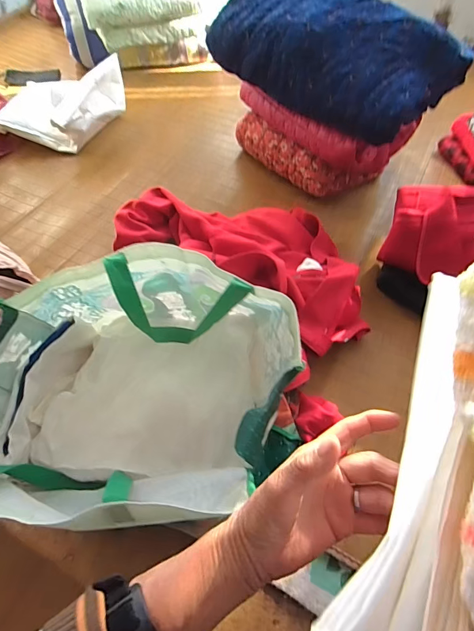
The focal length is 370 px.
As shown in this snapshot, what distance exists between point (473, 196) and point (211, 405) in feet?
2.09

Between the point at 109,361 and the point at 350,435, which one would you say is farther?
the point at 109,361

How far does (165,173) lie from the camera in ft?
3.34

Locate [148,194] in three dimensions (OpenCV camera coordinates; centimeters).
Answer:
(-19.9, -27.4, 84.1)

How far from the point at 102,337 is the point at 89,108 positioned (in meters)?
0.80

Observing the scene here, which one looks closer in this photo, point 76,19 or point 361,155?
point 361,155

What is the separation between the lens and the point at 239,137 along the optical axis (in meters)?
1.01

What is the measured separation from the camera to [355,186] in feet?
3.22

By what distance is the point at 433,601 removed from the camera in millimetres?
183

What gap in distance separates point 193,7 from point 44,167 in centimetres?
68.3

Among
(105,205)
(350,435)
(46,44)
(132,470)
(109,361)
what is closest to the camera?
(350,435)

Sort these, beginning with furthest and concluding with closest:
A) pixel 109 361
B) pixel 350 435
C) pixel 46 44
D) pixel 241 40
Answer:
pixel 46 44 → pixel 241 40 → pixel 109 361 → pixel 350 435

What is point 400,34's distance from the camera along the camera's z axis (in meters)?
0.72

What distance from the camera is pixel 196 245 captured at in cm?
80.9

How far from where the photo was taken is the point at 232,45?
832 mm

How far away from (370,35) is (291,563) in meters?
0.89

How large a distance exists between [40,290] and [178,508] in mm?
293

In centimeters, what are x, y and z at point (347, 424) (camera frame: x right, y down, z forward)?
(8.6, 8.5, 28.7)

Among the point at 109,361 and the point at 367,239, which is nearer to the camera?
the point at 109,361

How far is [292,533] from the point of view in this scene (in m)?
0.26

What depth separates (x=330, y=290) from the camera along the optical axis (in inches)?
26.67

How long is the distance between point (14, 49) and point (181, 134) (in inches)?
33.89

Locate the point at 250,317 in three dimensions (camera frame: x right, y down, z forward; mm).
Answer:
(20, 3, 560)
